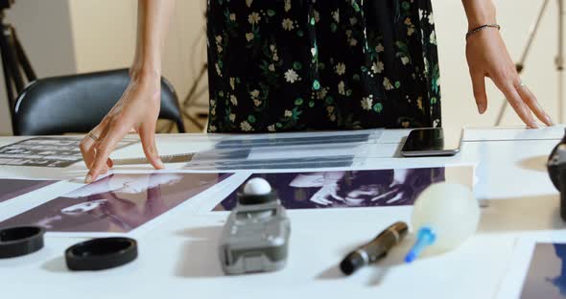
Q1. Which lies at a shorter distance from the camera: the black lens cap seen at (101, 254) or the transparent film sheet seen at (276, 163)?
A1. black lens cap

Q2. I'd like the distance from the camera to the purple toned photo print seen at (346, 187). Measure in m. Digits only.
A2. 1.2

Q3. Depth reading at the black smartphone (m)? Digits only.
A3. 1.5

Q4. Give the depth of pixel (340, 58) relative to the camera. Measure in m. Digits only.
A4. 1.7

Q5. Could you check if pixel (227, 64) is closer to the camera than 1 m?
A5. nope

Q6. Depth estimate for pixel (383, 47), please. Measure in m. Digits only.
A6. 1.7

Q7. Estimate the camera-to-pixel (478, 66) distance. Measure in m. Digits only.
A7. 1.6

